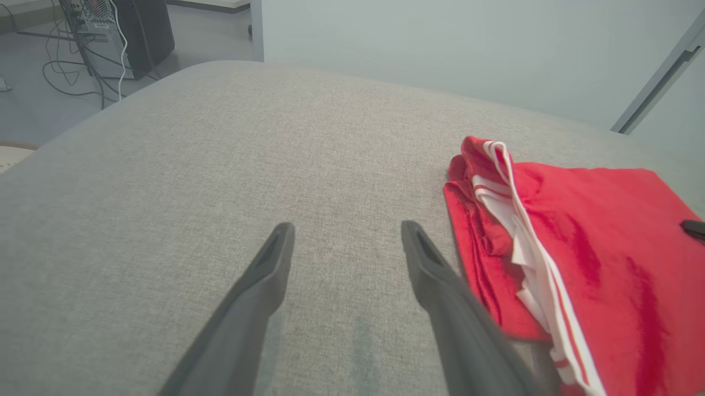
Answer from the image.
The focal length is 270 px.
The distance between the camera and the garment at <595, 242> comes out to 163 mm.
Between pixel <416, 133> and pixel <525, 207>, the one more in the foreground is pixel <525, 207>.
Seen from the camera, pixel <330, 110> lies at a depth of 297 mm.
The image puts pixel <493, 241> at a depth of 170 mm.
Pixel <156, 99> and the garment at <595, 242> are 417 mm apart.
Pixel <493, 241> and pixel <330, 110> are 215 mm apart.
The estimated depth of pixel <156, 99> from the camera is 291 mm.
